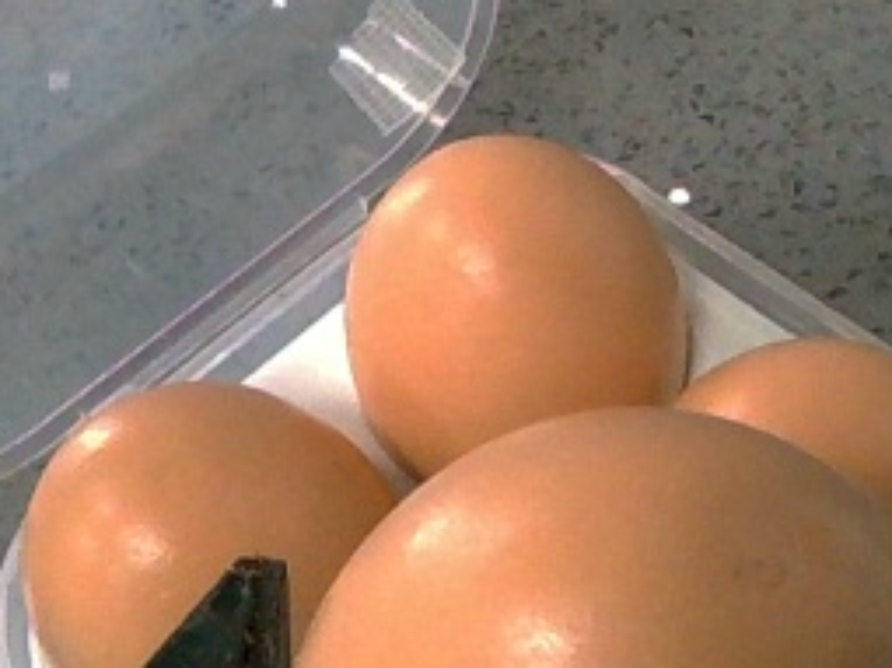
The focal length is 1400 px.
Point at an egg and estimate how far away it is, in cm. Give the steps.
Position in the image: (508, 292)
Endpoints: (347, 338), (658, 242)
Apparent size = sqrt((658 - 347)^2 + (338 - 242)^2) = 325 px
Actual size: about 3.8 cm
Depth = focal length * actual size / apparent size = 1400 * 3.8 / 325 = 16.4 cm
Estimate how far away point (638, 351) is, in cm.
15.6
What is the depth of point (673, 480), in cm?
8.0
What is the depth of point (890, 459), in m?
0.132
